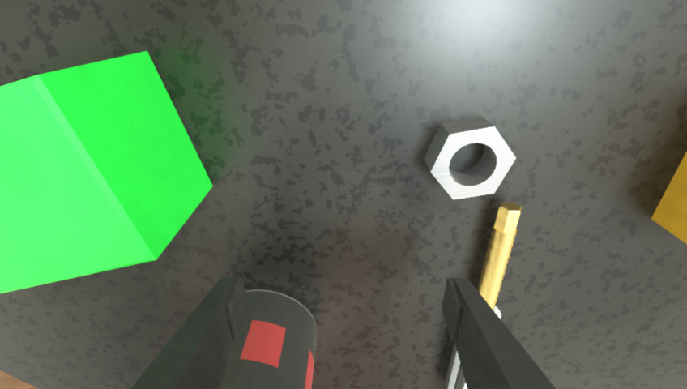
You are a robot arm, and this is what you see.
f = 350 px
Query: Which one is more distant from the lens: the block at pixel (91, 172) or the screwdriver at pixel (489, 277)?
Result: Looks like the screwdriver.
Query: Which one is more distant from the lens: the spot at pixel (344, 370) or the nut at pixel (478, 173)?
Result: Looks like the spot at pixel (344, 370).
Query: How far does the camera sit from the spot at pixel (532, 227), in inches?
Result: About 6.0 in.
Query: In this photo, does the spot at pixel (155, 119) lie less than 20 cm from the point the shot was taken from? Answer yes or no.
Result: Yes
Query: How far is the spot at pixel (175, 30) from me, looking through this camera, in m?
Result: That's 0.119 m.
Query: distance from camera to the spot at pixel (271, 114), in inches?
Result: Depth: 5.2 in.
